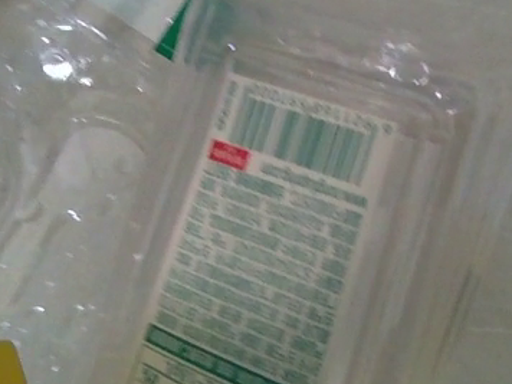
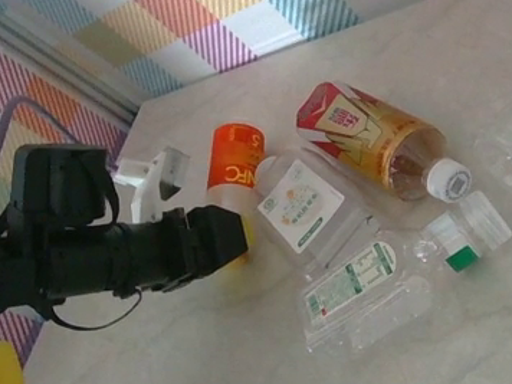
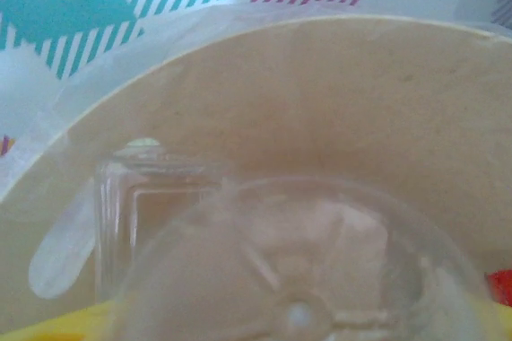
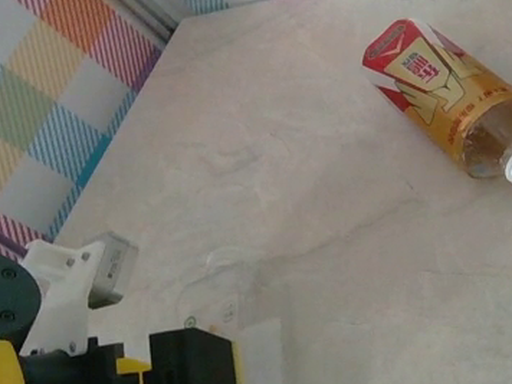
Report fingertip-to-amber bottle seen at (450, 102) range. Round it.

Estimated at 32 cm.

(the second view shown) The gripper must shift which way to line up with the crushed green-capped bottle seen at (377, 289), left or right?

Right.

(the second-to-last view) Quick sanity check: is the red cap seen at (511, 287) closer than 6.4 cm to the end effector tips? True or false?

false

